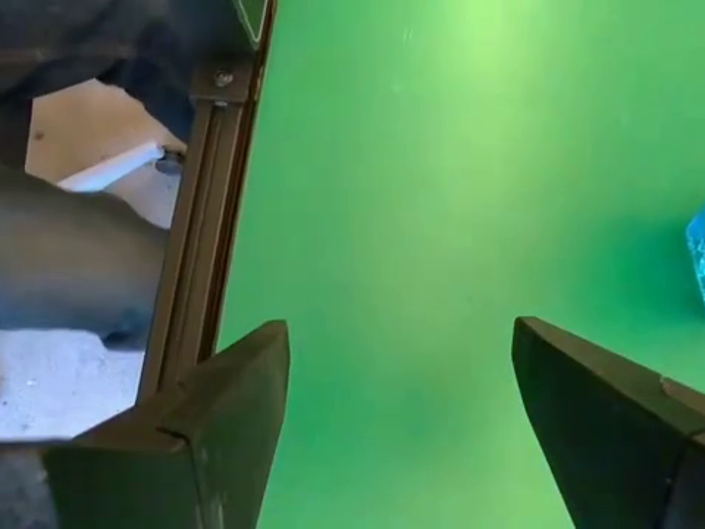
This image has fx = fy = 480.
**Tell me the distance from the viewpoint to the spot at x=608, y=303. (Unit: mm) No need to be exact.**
186 millimeters

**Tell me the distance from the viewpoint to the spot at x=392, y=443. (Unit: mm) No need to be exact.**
171 millimeters

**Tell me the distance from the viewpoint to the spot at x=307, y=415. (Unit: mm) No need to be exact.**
171 millimeters

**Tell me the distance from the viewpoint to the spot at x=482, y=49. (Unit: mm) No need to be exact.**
206 millimeters

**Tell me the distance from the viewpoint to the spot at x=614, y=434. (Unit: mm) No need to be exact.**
73 millimeters

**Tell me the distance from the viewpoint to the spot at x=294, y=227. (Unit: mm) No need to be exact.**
186 millimeters

